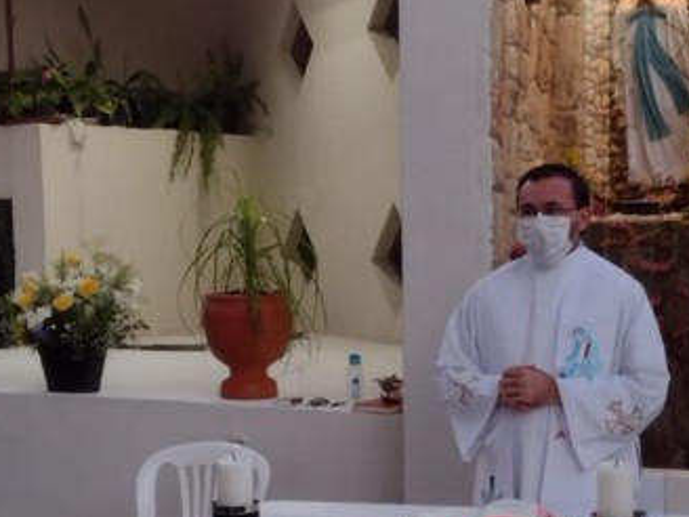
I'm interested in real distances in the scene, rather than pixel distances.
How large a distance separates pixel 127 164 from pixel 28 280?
2.51 meters

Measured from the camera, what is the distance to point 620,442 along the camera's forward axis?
12.8 feet

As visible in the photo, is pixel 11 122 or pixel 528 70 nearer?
pixel 528 70

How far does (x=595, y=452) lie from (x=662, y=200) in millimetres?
2025

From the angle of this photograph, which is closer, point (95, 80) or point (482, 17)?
point (482, 17)

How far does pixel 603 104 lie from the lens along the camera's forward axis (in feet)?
19.6

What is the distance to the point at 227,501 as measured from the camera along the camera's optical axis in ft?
10.4

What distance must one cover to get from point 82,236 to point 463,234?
3868 mm

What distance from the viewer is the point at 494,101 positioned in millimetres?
4878

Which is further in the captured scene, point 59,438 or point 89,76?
point 89,76

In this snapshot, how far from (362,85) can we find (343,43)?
0.99ft

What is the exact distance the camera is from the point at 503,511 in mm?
3286

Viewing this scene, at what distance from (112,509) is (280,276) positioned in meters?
1.13

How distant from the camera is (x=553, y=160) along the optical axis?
5.81m

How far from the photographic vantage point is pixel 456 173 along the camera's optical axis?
4856mm

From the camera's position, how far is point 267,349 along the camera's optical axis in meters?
5.61

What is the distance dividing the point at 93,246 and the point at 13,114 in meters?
0.82

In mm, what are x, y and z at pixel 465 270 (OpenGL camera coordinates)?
(399, -38, -4853)

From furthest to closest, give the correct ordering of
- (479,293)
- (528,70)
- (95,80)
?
1. (95,80)
2. (528,70)
3. (479,293)

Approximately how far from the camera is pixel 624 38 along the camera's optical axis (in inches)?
225

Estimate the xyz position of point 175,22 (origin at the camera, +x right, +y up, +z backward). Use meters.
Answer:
(-1.09, 1.52, -9.64)

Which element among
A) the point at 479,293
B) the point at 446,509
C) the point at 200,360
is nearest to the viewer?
the point at 446,509

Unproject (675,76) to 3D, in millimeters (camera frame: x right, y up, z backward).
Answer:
(1282, 705, -5673)
